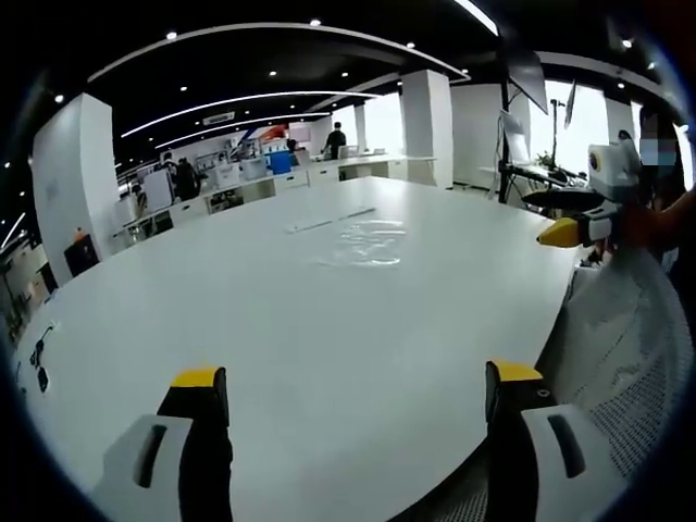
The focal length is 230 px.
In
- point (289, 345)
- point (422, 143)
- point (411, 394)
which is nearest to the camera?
point (411, 394)

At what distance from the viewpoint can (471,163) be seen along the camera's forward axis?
13.877ft

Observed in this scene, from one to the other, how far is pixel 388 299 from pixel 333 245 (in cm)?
22.8

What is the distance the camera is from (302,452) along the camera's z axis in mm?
141

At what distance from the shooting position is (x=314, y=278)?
1.284 feet

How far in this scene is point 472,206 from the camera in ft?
2.440

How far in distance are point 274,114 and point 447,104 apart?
4.981 m

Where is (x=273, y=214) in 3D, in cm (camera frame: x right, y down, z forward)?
(-30.3, -18.2, 81.4)

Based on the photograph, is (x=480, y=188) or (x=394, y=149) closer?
(x=480, y=188)

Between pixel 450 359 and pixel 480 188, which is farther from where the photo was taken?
pixel 480 188

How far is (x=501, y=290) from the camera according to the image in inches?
12.24

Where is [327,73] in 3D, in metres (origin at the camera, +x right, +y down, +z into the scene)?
(-0.613, -4.364, 3.934)

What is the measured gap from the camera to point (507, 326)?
244 millimetres

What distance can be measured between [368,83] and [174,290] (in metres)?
6.145

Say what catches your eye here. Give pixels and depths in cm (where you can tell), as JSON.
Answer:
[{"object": "tabletop", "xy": [218, 306], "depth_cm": 33.2}, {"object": "clear plastic zip bag", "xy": [364, 240]}]

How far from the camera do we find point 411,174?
3.974 metres

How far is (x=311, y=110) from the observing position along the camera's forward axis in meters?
6.134

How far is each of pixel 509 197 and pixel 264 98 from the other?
21.224ft
